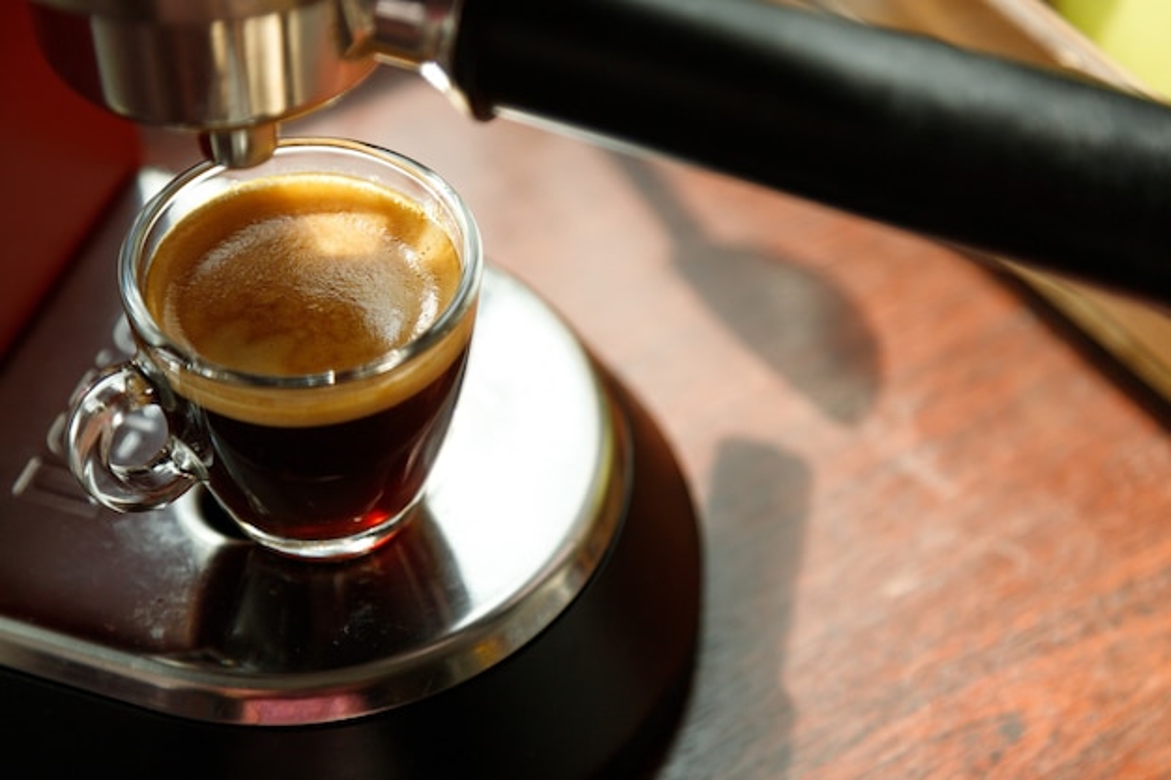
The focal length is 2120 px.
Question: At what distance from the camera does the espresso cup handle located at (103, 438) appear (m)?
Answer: Somewhere near 0.360 metres.

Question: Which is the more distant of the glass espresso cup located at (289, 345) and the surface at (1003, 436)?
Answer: The surface at (1003, 436) is further.

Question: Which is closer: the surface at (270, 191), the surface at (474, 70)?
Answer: The surface at (474, 70) is closer.

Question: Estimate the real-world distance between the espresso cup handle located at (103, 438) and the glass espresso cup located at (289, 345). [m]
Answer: Close to 0.036 metres.

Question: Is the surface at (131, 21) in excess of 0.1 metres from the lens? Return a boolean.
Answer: true

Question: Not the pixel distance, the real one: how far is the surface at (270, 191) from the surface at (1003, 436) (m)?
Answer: It comes to 0.168 metres.

